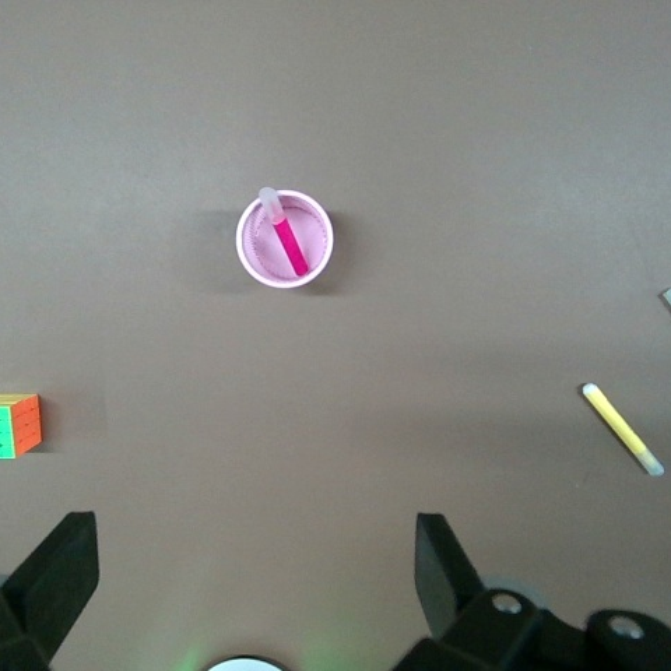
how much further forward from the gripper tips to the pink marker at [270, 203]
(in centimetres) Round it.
35

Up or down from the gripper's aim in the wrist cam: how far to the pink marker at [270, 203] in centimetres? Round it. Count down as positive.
-16

